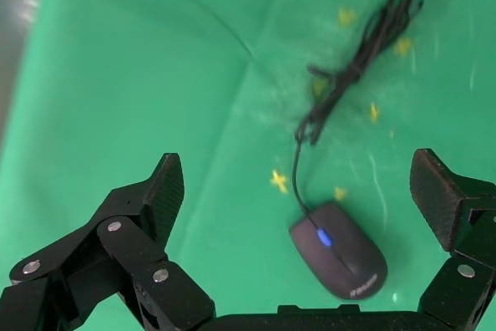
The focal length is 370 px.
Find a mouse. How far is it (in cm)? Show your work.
Location: (337, 249)
Edge pixels: (305, 216), (375, 293)
Apparent size = sqrt((375 - 305)**2 + (293 - 216)**2) = 104 px
True size ~ 9.5 cm
Distance = focal length * true size / apparent size = 370 * 9.5 / 104 = 33.8 cm
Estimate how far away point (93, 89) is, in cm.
26.2
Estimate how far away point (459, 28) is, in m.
0.286
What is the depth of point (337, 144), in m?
0.302
